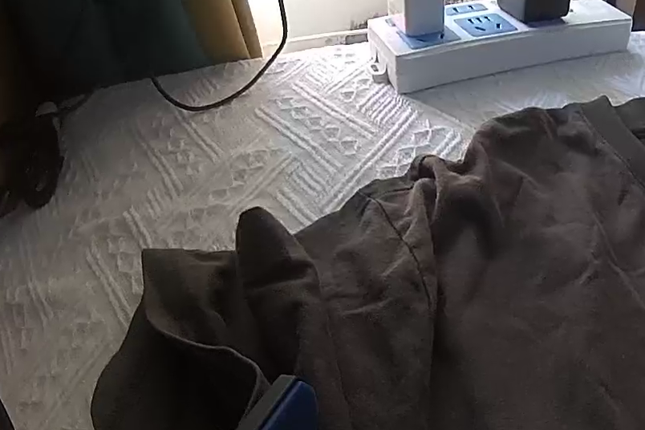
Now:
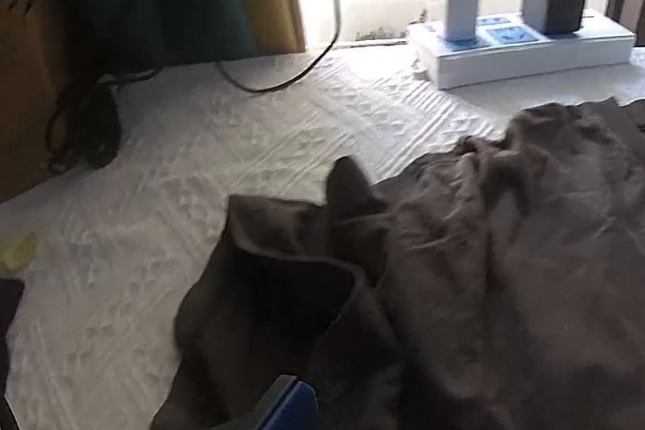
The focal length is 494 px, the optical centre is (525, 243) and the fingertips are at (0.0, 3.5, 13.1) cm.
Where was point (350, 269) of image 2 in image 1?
[252, 362]
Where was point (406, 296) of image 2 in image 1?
[326, 390]
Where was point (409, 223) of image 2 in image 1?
[344, 279]
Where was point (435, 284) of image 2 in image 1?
[370, 364]
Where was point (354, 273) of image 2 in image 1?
[255, 368]
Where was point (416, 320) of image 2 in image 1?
[340, 421]
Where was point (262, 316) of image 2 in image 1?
[180, 398]
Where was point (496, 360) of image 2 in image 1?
out of view
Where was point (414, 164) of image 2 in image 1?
[359, 195]
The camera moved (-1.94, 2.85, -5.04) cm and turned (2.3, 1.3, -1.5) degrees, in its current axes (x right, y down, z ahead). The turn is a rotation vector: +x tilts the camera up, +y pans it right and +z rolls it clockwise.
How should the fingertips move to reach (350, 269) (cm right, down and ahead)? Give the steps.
Match in image 1: (252, 362)
Lens distortion: too large to triangulate
Depth ≈ 17.1 cm
Right of the camera ≈ -6.3 cm
Down from the camera ≈ 0.9 cm
Offset = (right, down, depth) − fingertips = (-6.3, 0.9, 17.1) − (0.0, 3.5, 13.1) = (-6.3, -2.6, 4.0) cm
Would closing now pinch that exact spot? no
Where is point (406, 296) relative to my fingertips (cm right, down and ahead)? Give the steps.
Match in image 1: (326, 390)
Lens distortion: too large to triangulate
Depth ≈ 18.4 cm
Right of the camera = (x − centre x) × depth / focal length = (406 − 525) × 18.4 / 494 = -4.4 cm
Down from the camera = (y − centre y) × depth / focal length = (296 − 243) × 18.4 / 494 = 2.0 cm
Offset = (right, down, depth) − fingertips = (-4.4, 2.0, 18.4) − (0.0, 3.5, 13.1) = (-4.4, -1.5, 5.3) cm
Would closing now pinch that exact spot? no
